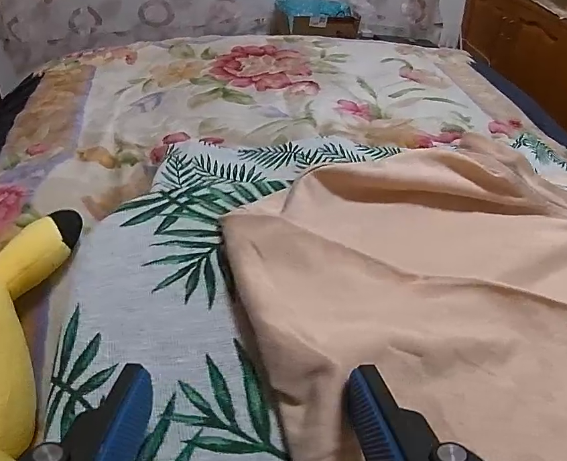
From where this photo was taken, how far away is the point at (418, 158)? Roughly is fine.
Approx. 20 cm.
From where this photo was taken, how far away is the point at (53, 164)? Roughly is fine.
Approx. 59 cm.
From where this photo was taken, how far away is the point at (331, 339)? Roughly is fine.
Approx. 14 cm.
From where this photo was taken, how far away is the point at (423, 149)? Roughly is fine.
Approx. 20 cm.
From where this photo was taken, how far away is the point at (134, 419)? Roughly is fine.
Approx. 9 cm.
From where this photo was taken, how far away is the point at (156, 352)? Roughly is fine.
Approx. 14 cm.
